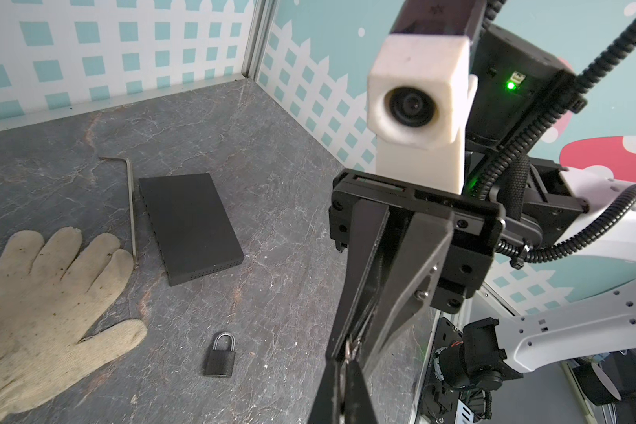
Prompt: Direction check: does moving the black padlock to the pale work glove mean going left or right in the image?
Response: Left.

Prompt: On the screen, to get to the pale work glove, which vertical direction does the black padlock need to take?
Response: Up.

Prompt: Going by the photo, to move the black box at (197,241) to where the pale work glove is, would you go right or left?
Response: Left.

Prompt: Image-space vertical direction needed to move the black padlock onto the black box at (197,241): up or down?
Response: Up.

